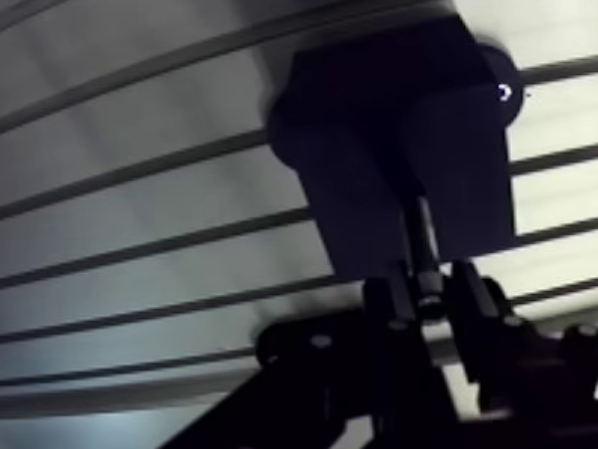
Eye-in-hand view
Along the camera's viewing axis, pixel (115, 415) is 41.3 centimeters out.
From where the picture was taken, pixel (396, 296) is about 15.3 centimeters away.
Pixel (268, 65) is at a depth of 24.9 centimeters.
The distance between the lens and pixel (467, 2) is 22.5 centimeters.
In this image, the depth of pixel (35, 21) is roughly 23.5 centimeters.
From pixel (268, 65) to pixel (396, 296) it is 13.6 centimeters.
